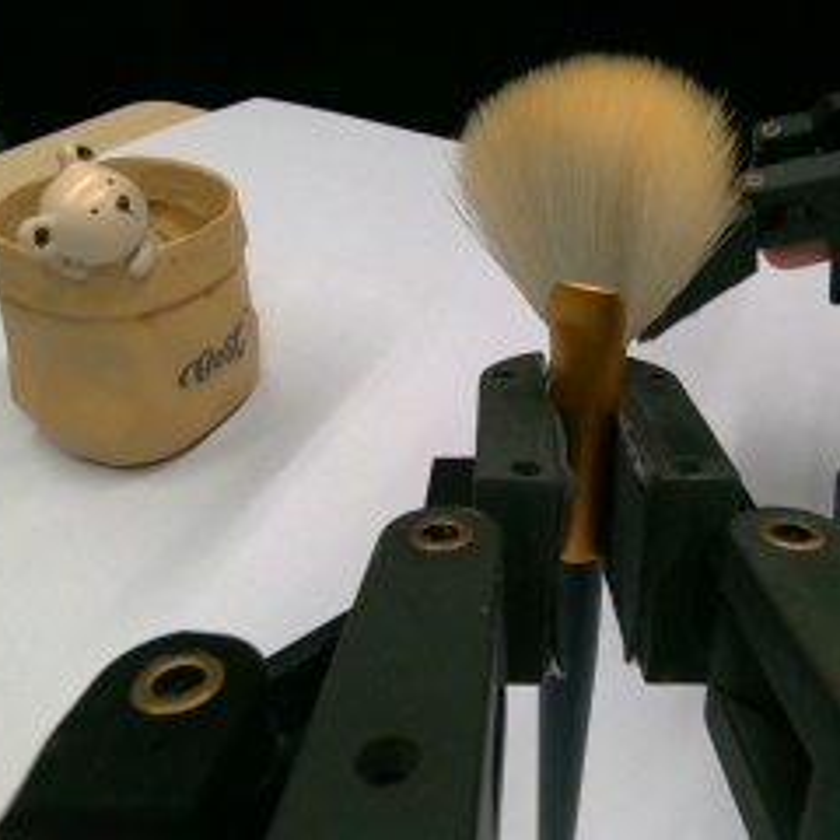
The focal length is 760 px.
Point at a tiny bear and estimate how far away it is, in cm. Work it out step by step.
Location: (99, 218)
Edges: (67, 276), (125, 176)
Size in the image = √((125 - 67)² + (276 - 176)²) = 116 px
True size ≈ 3.3 cm
Distance = focal length × true size / size in the image = 760 × 3.3 / 116 = 21.6 cm
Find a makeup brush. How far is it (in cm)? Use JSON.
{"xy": [589, 264], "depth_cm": 9.4}
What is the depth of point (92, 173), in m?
0.203
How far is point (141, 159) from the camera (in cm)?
26.8
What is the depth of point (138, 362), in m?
0.234
